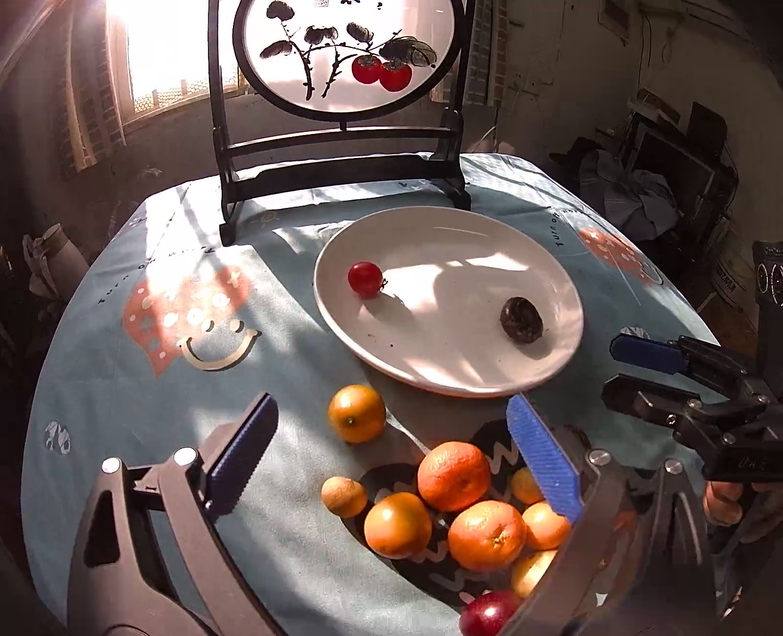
Teleop here, how wide is the cherry tomato so I can set the jaws? (in cm) 3.5 cm
Give me the direct distance from the bigger orange seen at x=453, y=476 to the lone orange seen at x=356, y=413. (in cm) 6.8 cm
How far is it from the dark wrinkled fruit seen at x=521, y=318 over to the cherry tomato seen at x=365, y=278? (in cm) 14.1 cm
